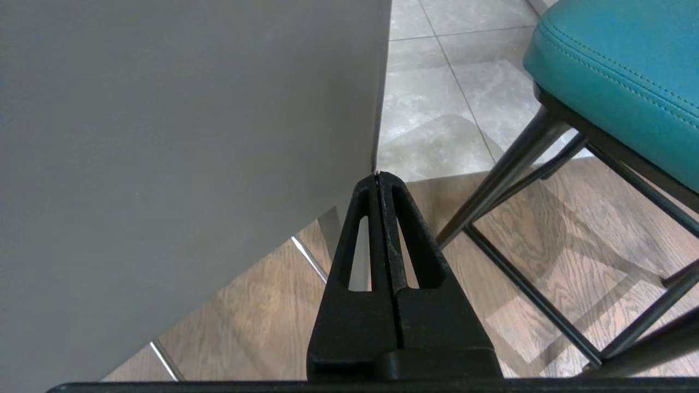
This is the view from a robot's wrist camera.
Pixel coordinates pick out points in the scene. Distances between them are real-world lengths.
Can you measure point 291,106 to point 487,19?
Around 143.3 cm, point to point.
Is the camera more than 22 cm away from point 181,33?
No.
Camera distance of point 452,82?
It's about 117.2 cm away.
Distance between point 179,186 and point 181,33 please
Somewhere around 6.9 cm.
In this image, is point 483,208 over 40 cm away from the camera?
Yes.
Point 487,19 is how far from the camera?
That's 134.8 cm.
